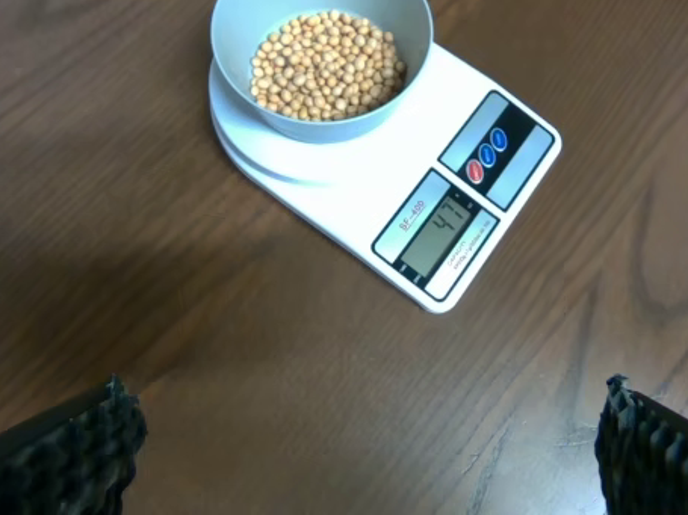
Lateral shift needed to align the end effector with the display at (439, 233)?
Answer: right: 41 mm
Lateral shift needed to align the end effector with the scale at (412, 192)?
Answer: right: 24 mm
Is the scale beyond where the jaws end up after a 90 mm advance along their pointing direction?
Answer: yes
how far forward along the approach axis is the display at (439, 233) relative to the finger tips
Answer: 207 mm
